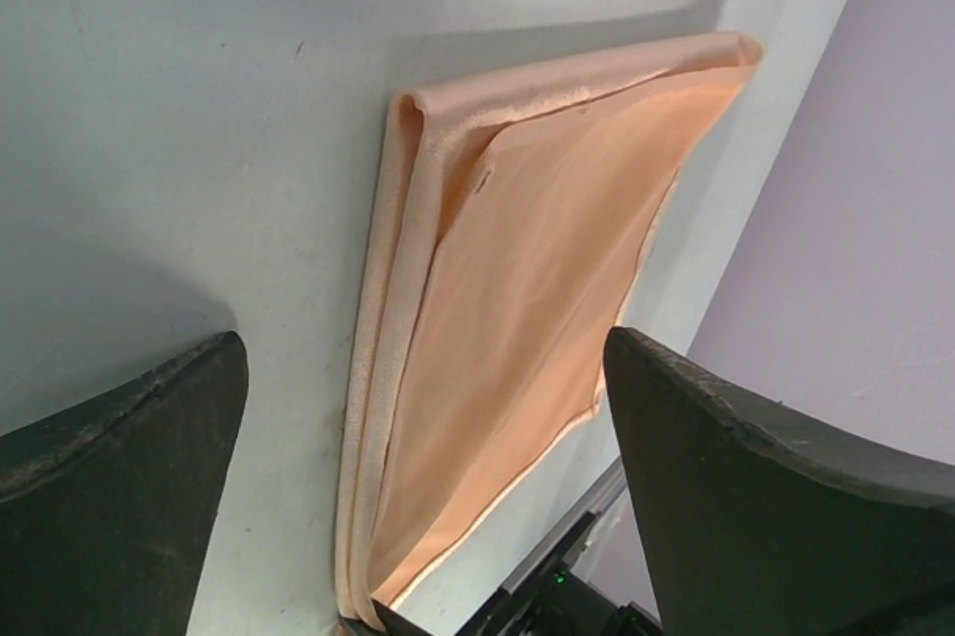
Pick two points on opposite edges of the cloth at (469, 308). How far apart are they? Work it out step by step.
Physical span ≈ 20.8 cm
Edge pixels: (336, 595), (588, 54)
Apparent span = sqrt((588 - 336)^2 + (595 - 54)^2) = 597 px
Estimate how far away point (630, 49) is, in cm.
24.4
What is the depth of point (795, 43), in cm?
48.9
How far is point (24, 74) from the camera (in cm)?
9.1
